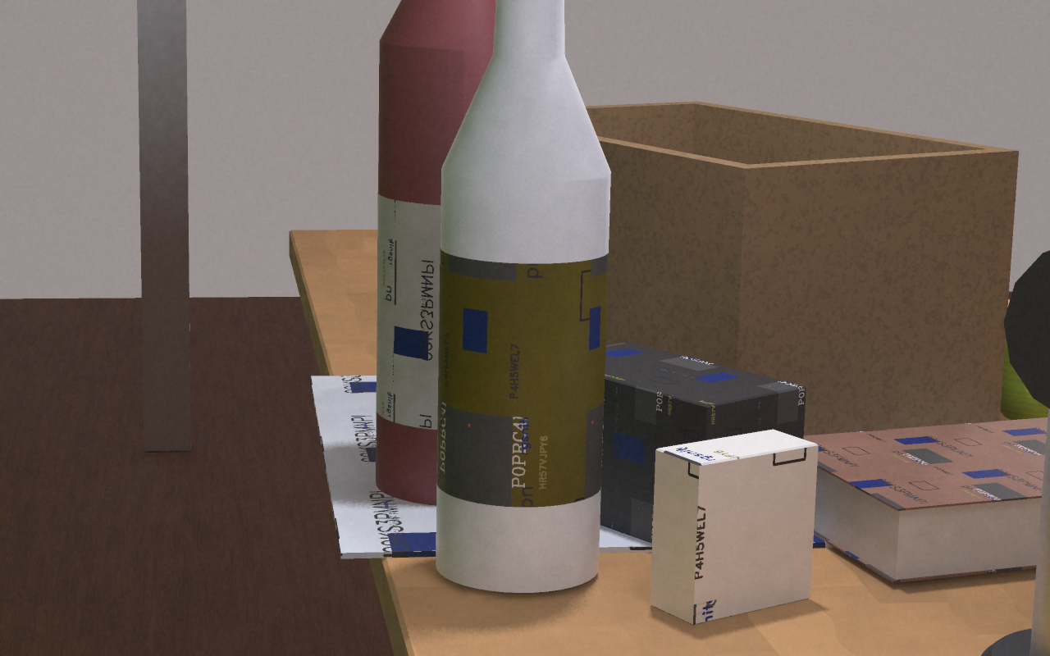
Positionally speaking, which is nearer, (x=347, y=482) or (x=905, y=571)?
(x=905, y=571)

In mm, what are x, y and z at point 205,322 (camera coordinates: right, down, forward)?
(-815, -14, 5308)

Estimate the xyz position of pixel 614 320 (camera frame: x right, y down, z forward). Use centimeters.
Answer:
(5.2, -0.4, 119.3)

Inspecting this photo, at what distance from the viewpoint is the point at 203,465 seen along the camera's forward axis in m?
3.997

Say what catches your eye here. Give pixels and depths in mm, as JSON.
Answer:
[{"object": "box", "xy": [732, 525], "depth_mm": 907}]

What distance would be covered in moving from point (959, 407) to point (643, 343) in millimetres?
190

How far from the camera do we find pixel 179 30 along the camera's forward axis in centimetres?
391.7

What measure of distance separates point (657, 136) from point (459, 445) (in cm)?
52.1

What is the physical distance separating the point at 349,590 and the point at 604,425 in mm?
2328

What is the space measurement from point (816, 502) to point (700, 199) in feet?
0.606

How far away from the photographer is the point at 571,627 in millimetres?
899

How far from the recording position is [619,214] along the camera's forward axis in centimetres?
117.9

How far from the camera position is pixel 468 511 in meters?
0.933

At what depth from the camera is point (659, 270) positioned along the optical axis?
45.36 inches

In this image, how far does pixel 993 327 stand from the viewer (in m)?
1.204

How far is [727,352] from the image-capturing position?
3.636ft

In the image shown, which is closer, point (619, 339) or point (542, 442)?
point (542, 442)

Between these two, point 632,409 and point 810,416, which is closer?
point 632,409
